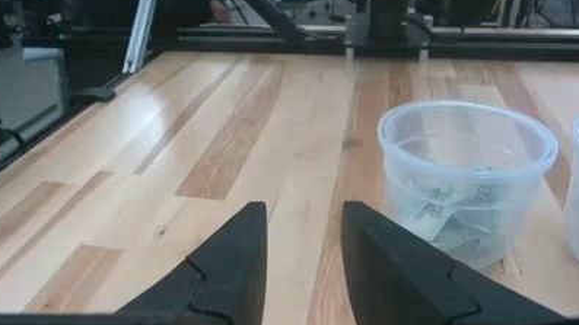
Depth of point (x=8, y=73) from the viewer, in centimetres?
Roughly 277.2 cm.
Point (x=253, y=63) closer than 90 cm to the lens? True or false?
True
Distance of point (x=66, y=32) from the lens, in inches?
About 32.5 in.
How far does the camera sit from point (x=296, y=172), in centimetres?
43.6 cm or so.
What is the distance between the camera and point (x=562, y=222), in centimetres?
Approximately 36.9 cm.
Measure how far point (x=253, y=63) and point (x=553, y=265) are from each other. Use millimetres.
~497 mm
